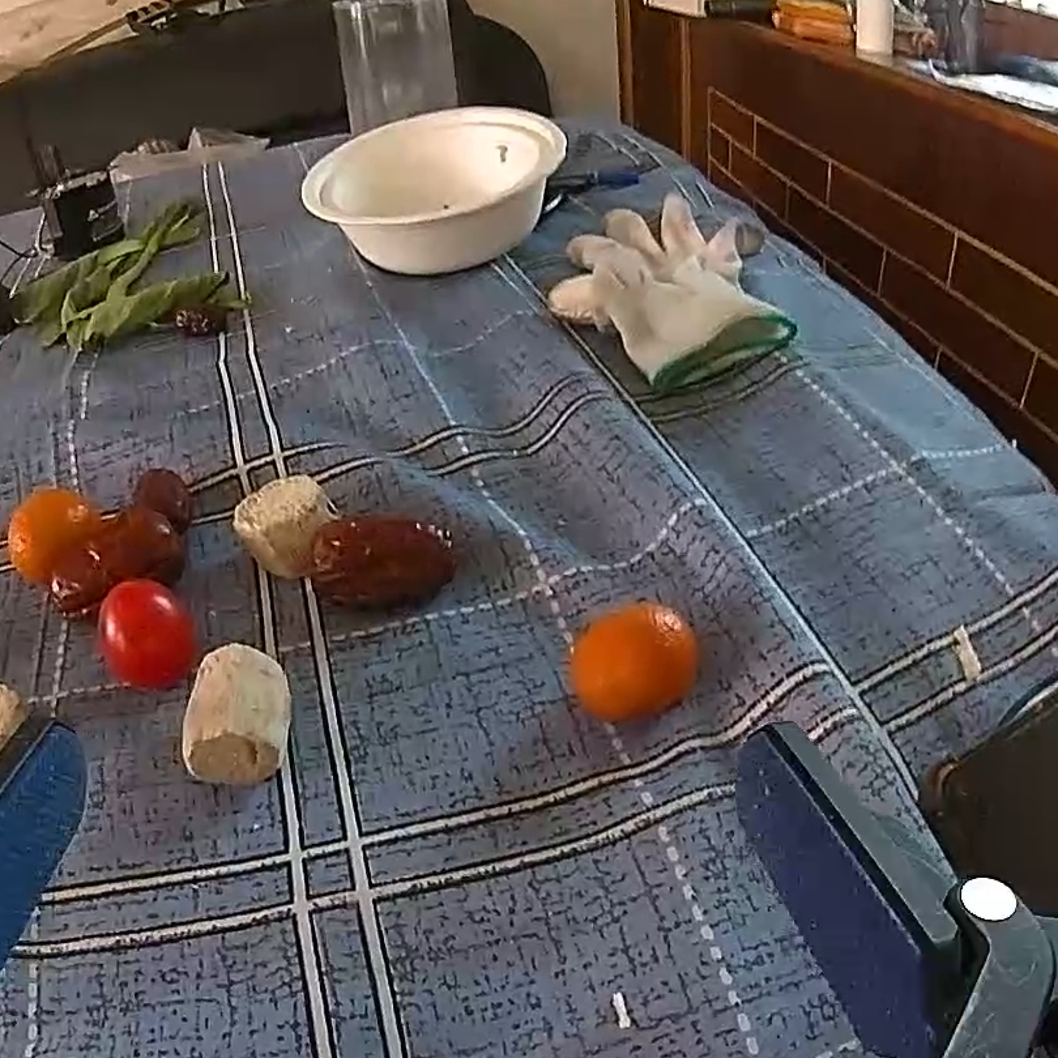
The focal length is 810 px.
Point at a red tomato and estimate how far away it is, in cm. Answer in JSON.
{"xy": [145, 632], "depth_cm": 21.5}
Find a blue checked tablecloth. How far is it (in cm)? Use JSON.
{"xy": [554, 900], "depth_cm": 16.2}
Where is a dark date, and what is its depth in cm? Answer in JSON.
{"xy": [384, 561], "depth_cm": 23.5}
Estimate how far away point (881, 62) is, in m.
0.55
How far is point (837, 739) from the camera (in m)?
0.16
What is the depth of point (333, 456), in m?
0.29
